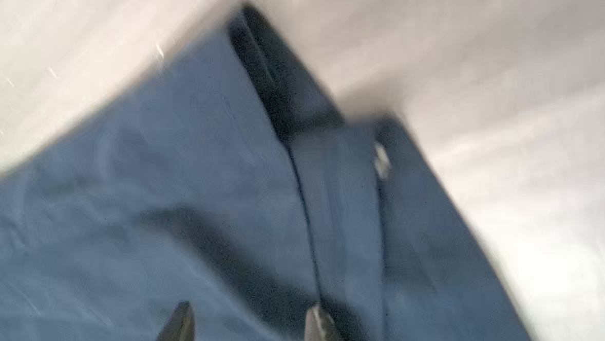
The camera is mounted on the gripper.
Which direction, left or right, aligns the end effector with the navy cloth at (214, 195)? -> Left.
Along the tool's pointing axis, how far past the tip is the navy cloth at (214, 195) (millimetres)? -> Approximately 99 millimetres.
